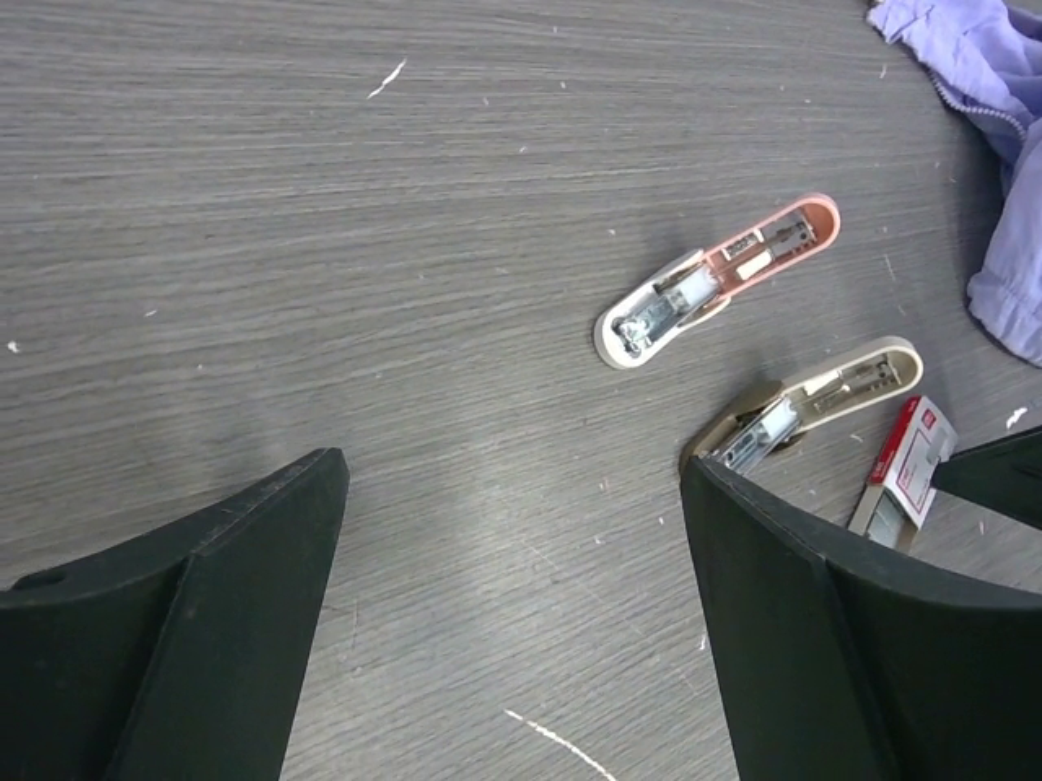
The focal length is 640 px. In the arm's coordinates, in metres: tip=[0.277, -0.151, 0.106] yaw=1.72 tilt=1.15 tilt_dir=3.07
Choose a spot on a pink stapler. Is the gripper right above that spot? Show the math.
Pink stapler: at (717, 285)
Where the gripper would land: (399, 488)
Offset right in the picture ≈ 0.132 m
Offset up in the picture ≈ 0.093 m
Picture right, in the arm's axes = (cos(yaw), sin(yaw)) = (cos(1.72), sin(1.72)) = (-0.149, 0.989)
Picture up, in the arm's axes = (-sin(yaw), cos(yaw)) = (-0.989, -0.149)
Move = offset right × picture right + offset up × picture up = 0.132 × (-0.149, 0.989) + 0.093 × (-0.989, -0.149) = (-0.112, 0.117) m
Target = tip + move = (0.277, -0.151) + (-0.112, 0.117) = (0.165, -0.034) m
Length of the move = √((-0.112)² + 0.117²) = 0.162 m
Lined up (within 0.02 m)? 0.162 ≥ 0.02, so no
